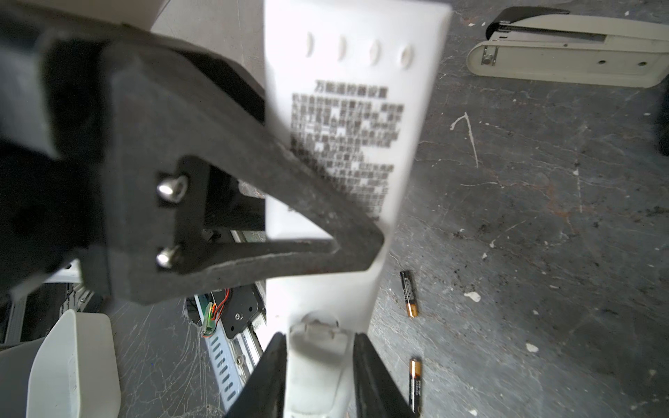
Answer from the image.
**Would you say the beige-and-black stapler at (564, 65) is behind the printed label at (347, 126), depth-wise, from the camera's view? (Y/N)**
Y.

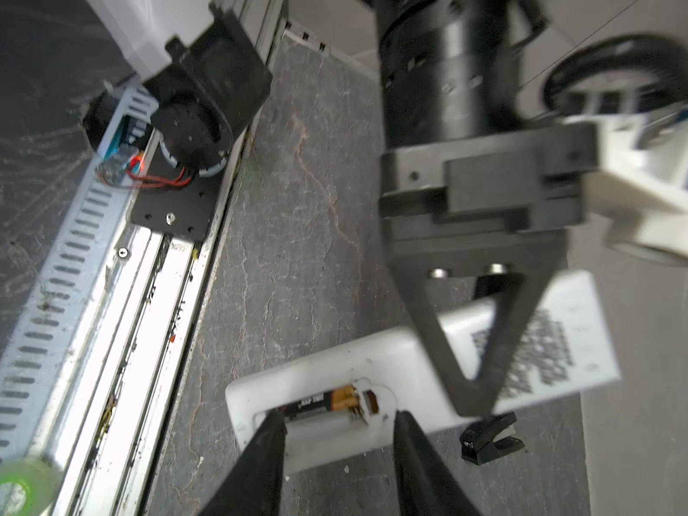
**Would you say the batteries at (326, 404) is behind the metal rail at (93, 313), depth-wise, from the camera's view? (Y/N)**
N.

